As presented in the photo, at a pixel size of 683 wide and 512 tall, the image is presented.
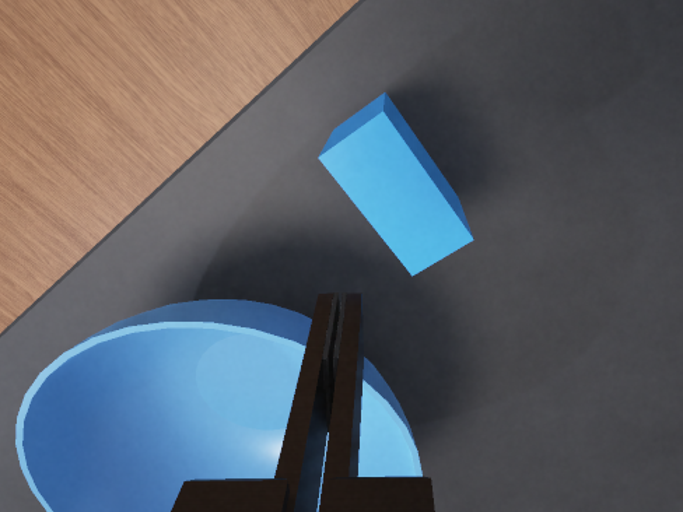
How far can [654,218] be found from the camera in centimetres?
20.0

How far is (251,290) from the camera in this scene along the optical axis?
24.7cm

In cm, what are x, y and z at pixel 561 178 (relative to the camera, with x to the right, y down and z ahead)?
(10.6, -3.8, 19.6)

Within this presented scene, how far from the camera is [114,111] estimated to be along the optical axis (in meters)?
0.986

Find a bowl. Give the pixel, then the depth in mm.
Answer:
(178,418), 287 mm

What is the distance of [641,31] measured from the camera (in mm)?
161

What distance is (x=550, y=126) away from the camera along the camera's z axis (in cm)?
18.5

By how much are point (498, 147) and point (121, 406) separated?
245mm

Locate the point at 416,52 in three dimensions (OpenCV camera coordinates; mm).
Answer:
(33, -88, 176)

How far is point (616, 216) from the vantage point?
0.663 ft

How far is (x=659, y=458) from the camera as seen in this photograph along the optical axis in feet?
0.917

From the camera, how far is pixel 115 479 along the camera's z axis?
0.271 meters

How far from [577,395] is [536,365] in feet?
0.117

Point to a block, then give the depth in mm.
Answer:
(396, 185), 160 mm
